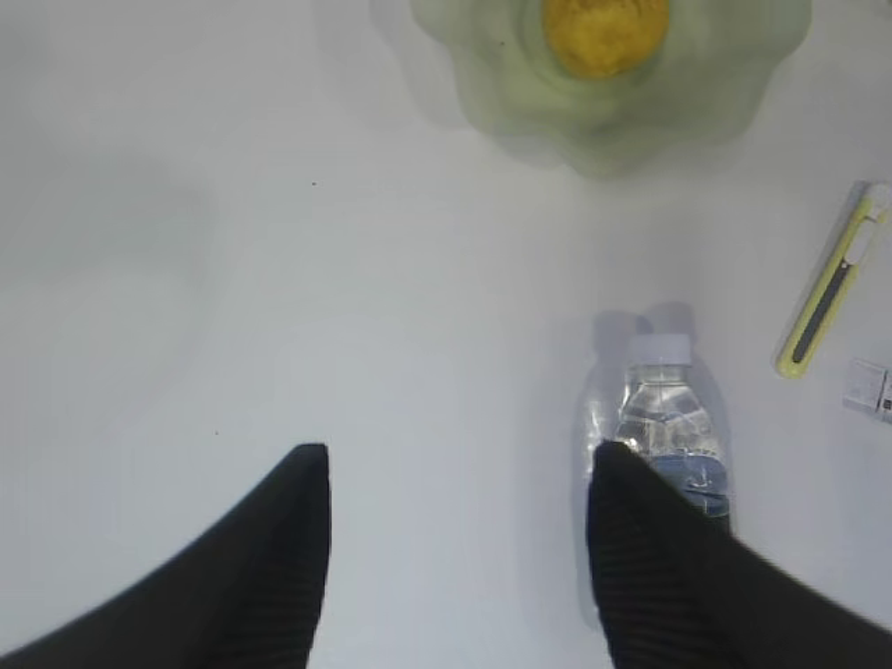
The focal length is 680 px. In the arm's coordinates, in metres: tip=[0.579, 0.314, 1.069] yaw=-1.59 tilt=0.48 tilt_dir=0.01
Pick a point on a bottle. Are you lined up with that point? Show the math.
Bottle: pixel (666, 428)
Spot straight below the gripper: (458, 426)
Gap right in the picture ≈ 0.111 m
Gap up in the picture ≈ 0.003 m
Picture right, in the arm's axes = (cos(yaw), sin(yaw)) = (cos(-1.59), sin(-1.59)) = (-0.019, -1.000)
Picture up, in the arm's axes = (-sin(yaw), cos(yaw)) = (1.000, -0.019)
Move = gap right × picture right + gap up × picture up = 0.111 × (-0.019, -1.000) + 0.003 × (1.000, -0.019) = (0.001, -0.111) m
Target = tip + move = (0.579, 0.314) + (0.001, -0.111) = (0.580, 0.203) m
Length of the move = √(0.001² + (-0.111)²) = 0.111 m
Lined up (within 0.02 m)? 0.111 ≥ 0.02, so no
